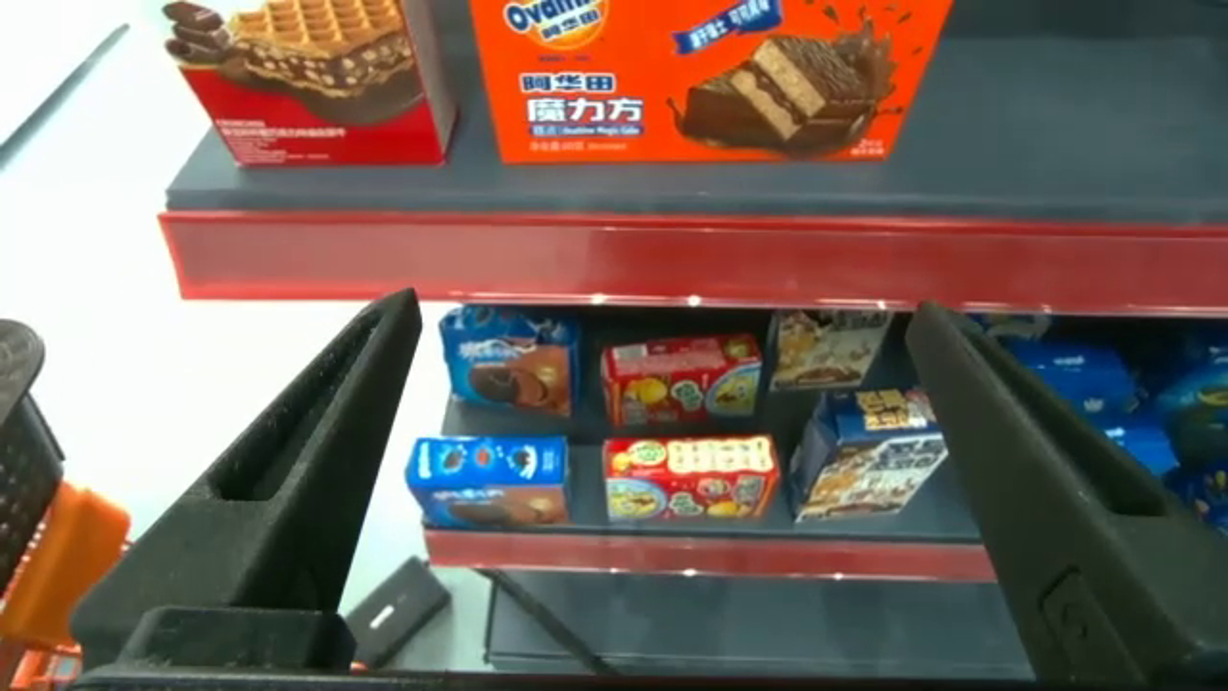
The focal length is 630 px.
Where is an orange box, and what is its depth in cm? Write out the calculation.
Location: (628, 79)
Edge pixels: (486, 81), (920, 81)
Span in the image = 920 - 486 = 434 px
Real span: about 16.2 cm
Distance = focal length * real span / span in the image = 630 * 16.2 / 434 = 23.5 cm
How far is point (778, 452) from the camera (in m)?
0.615
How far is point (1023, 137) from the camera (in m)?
0.277
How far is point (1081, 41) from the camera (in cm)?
33.0
